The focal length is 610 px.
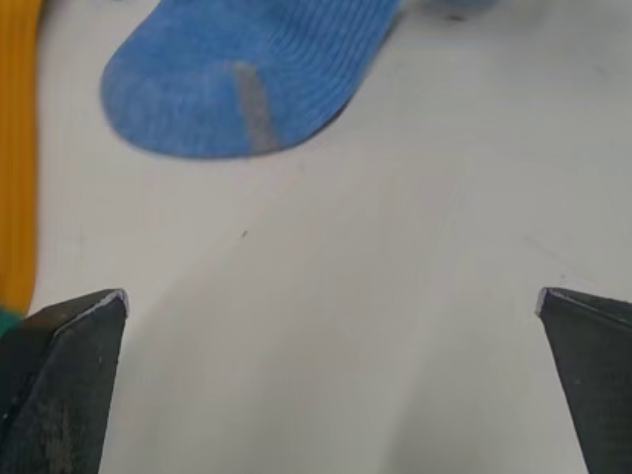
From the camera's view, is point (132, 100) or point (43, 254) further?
point (132, 100)

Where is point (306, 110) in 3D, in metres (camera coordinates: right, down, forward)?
(-0.003, -0.041, 0.198)

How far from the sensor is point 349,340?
0.153 metres

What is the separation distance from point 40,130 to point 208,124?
5.4 cm

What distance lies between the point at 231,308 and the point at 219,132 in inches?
2.48

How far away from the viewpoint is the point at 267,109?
0.643ft

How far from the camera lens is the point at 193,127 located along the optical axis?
0.191m

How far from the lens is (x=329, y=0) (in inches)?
8.15

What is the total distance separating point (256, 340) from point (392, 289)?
0.039 metres

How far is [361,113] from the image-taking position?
0.210m

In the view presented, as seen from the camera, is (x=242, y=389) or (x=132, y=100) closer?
(x=242, y=389)

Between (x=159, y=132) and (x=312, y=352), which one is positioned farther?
(x=159, y=132)

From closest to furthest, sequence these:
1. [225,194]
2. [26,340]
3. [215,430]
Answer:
[26,340] < [215,430] < [225,194]

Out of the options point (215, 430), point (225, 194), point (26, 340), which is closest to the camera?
point (26, 340)

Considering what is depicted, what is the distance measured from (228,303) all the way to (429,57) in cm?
13.2

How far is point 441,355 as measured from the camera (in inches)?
5.95

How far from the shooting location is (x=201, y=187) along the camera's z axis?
18.2 centimetres

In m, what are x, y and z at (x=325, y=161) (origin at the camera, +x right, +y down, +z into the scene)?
(0.003, -0.024, 0.194)

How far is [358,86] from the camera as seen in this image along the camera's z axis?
219mm

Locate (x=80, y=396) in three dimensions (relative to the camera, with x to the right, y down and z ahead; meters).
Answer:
(-0.031, 0.021, 0.078)

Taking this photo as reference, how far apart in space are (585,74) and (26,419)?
23.3 centimetres

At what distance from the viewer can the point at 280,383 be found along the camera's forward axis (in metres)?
0.144

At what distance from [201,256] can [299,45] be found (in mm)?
88
